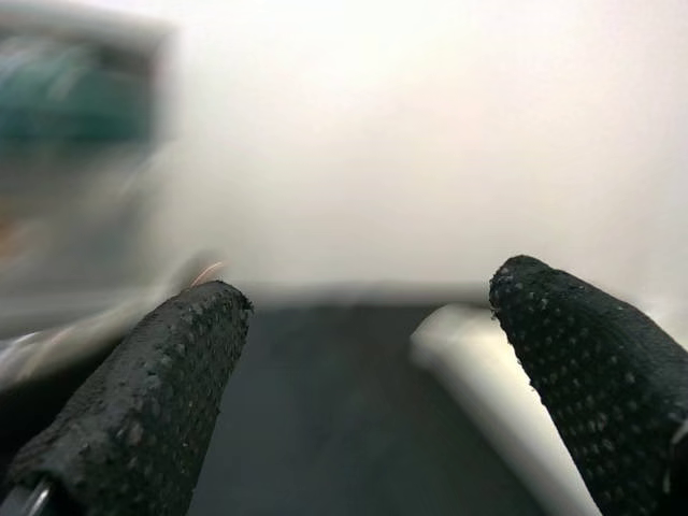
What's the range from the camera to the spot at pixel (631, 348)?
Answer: 6.5 cm
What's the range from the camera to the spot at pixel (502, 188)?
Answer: 77.9 cm
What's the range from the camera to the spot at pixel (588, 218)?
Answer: 81.4 cm
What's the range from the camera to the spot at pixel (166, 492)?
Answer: 6.2 cm
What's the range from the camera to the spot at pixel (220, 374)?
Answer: 8.3 cm
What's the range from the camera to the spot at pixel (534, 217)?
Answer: 79.9 cm
